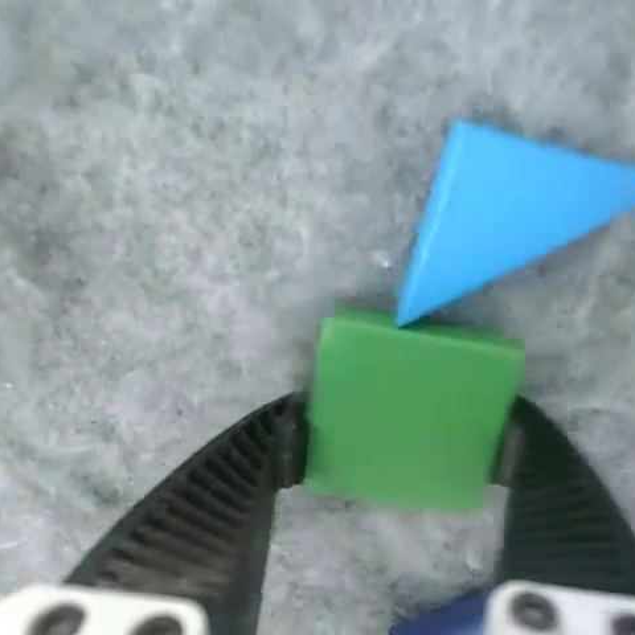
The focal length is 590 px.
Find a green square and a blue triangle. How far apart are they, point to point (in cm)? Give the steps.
Green square: pixel (412, 410), depth ≈ 10.9 cm
Blue triangle: pixel (513, 213), depth ≈ 9.4 cm
Gap across the image ≈ 3.7 cm
Depth gap = 10.9 - 9.4 = 1.5 cm
Straight-line distance = sqrt(gap across the image^2 + depth gap^2) = sqrt(3.7^2 + 1.5^2) = 4.0 cm
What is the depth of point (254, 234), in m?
0.103
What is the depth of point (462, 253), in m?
0.097
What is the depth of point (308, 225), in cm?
10.2
